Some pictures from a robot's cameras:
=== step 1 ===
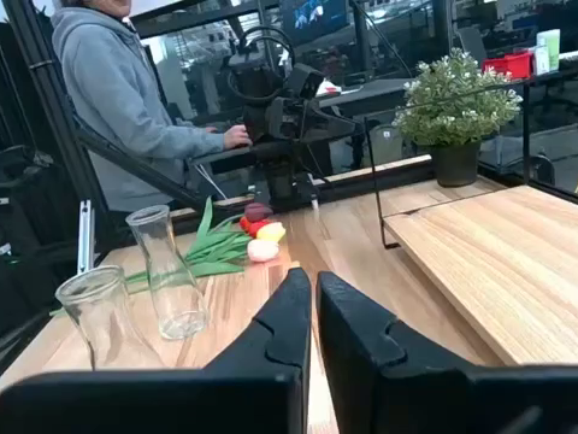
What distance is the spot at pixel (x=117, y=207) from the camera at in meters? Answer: Approximately 0.850 m.
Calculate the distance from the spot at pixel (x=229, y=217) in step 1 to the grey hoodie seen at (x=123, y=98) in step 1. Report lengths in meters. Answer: Approximately 0.373 m.
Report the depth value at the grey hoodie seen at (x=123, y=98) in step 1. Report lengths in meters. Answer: Approximately 0.850 m.
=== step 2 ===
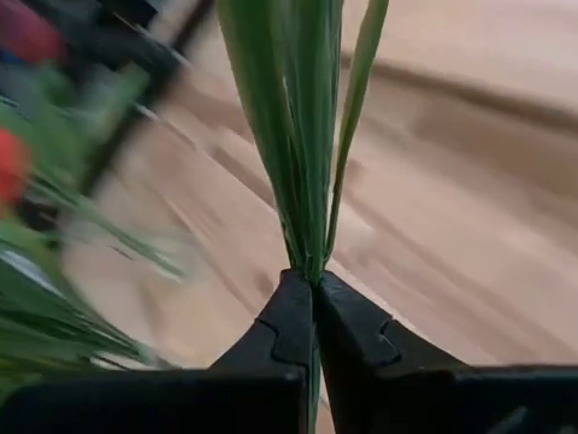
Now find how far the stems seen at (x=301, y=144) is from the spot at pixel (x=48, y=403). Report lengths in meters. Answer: Approximately 0.080 m.
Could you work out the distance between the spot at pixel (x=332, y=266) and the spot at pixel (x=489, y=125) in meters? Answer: Approximately 0.175 m.
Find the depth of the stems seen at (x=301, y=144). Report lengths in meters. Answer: Approximately 0.102 m.
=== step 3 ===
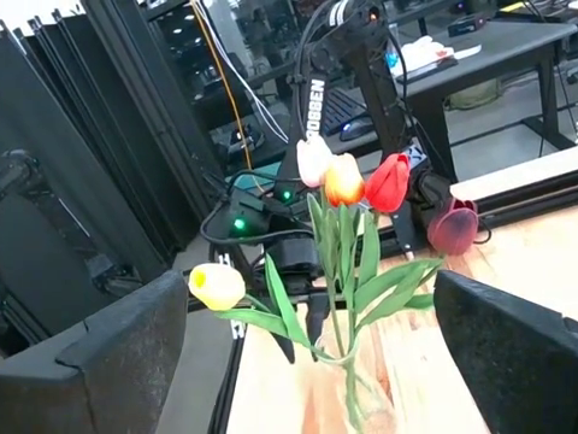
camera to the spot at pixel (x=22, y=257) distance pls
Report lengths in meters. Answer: Approximately 2.000 m.
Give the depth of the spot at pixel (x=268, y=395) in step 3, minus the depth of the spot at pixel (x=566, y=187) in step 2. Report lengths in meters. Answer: 0.284 m.
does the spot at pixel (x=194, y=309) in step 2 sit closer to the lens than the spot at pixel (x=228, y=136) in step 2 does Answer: Yes.
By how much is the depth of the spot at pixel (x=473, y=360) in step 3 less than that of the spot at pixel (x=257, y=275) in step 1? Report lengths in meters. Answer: 0.413 m.
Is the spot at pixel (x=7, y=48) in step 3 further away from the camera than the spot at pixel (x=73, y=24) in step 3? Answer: No.
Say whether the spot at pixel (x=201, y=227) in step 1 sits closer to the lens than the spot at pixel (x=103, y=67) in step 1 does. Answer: Yes.
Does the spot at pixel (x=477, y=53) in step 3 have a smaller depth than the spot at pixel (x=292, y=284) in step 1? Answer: No.
